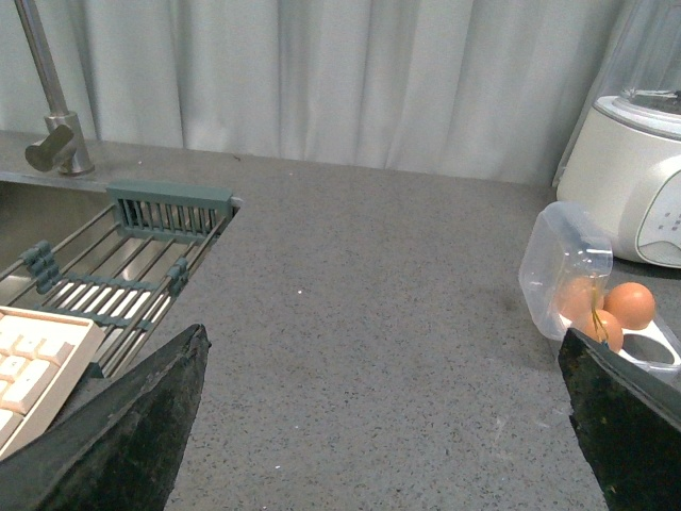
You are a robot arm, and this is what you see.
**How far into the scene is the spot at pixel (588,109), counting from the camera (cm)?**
60.3 cm

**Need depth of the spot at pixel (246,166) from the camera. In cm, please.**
72.8 cm

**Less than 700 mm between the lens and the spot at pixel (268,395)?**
yes

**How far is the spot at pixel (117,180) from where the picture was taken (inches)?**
25.4 in

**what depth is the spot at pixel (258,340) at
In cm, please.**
38.6 cm

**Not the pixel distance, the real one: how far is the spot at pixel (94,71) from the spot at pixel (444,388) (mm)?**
762 mm

